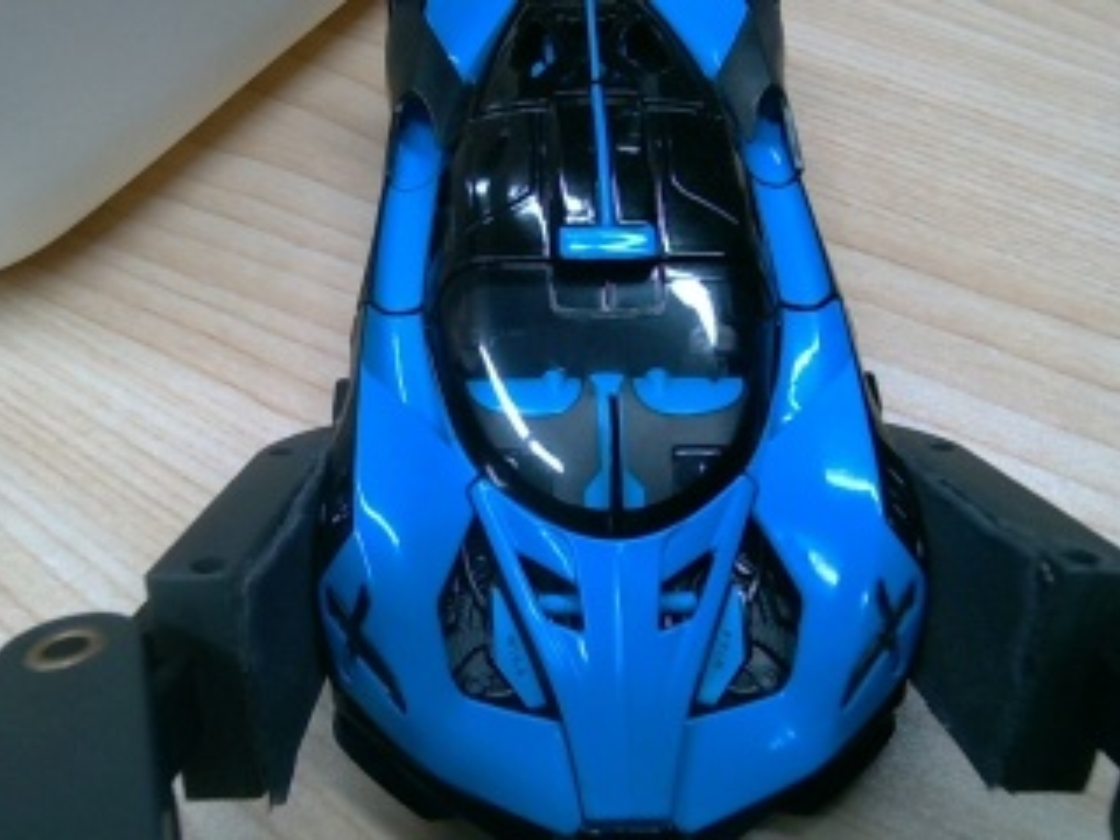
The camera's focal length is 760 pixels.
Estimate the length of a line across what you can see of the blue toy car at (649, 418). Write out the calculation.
Physical span ≈ 5.4 cm
Edges: (341, 418), (876, 418)
Span in pixels = 876 - 341 = 535 px
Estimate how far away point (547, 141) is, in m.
0.08
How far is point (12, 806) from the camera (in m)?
0.04
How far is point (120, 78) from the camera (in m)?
0.12
